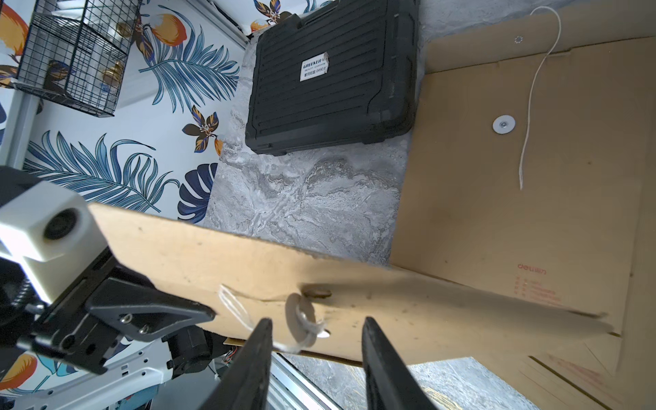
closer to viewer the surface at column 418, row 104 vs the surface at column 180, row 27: The surface at column 418, row 104
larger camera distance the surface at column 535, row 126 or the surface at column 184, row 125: The surface at column 184, row 125
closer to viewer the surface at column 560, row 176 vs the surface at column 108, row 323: The surface at column 108, row 323
